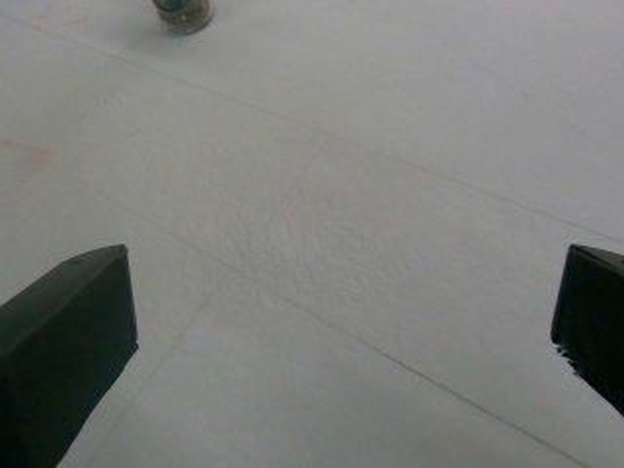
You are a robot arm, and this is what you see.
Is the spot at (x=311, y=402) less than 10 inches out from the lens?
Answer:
Yes
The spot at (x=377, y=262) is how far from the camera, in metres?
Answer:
0.193 metres
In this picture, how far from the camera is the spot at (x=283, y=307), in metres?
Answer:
0.188 metres
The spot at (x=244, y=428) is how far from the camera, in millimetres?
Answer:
164 millimetres
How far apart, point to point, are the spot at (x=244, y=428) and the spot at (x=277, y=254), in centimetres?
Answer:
7.6 centimetres
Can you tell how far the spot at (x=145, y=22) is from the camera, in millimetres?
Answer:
315 millimetres
